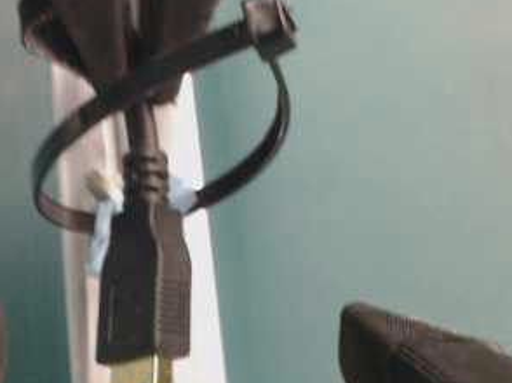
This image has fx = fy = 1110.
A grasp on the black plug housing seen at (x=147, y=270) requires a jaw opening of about 1.5 centimeters.
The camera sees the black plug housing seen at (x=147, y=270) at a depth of 17.6 centimeters.
